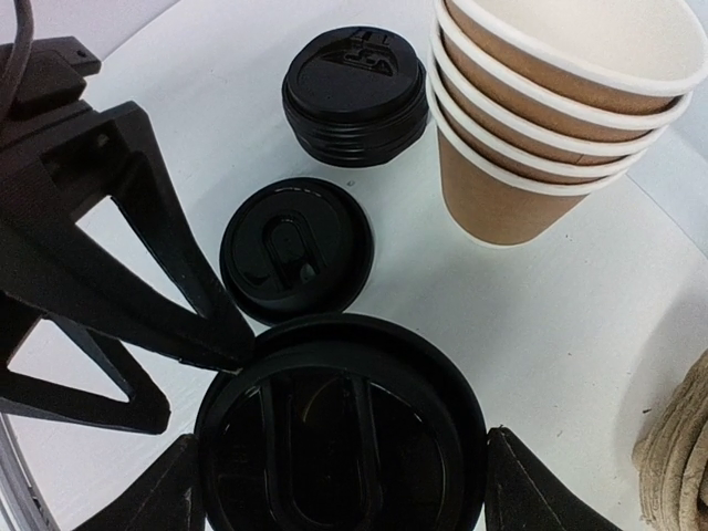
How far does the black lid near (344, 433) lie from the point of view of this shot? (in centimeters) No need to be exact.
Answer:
9
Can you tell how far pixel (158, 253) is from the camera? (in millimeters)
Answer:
96
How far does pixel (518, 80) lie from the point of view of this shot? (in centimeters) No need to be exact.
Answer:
8
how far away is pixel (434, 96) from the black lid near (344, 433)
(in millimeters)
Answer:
114
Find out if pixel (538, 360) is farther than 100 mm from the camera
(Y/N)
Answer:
Y
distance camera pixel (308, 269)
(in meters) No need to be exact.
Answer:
0.20
